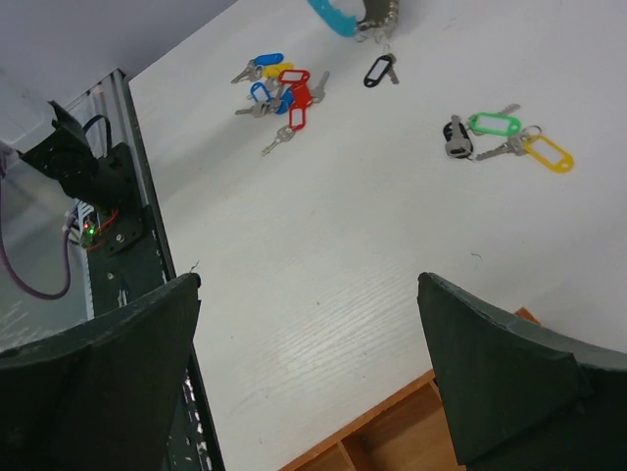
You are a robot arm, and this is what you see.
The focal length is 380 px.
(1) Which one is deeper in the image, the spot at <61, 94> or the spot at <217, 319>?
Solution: The spot at <61, 94>
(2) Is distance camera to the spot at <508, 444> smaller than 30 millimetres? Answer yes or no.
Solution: No
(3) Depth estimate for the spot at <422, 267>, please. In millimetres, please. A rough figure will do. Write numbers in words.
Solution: Three hundred sixty-six millimetres
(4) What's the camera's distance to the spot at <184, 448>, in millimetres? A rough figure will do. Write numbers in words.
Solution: Three hundred eighty-four millimetres
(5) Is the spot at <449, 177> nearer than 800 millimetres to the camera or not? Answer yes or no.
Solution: Yes
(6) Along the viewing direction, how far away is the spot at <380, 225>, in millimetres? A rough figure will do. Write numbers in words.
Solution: Four hundred millimetres
